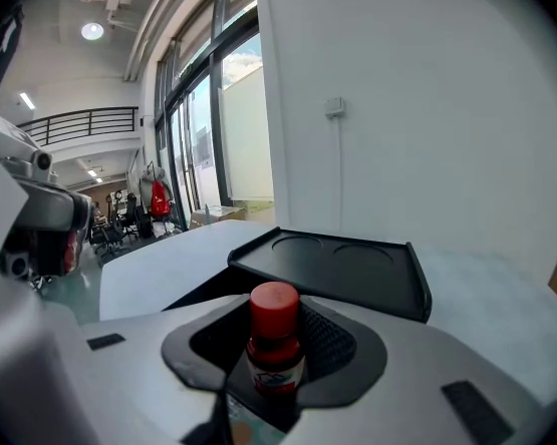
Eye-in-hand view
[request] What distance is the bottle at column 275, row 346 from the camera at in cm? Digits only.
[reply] 8.4
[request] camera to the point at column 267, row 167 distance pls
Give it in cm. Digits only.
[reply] 129.2
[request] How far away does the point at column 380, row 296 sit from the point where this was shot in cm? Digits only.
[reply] 12.2
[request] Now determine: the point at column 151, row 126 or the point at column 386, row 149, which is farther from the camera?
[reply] point at column 151, row 126
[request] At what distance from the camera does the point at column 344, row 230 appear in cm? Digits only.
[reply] 70.6
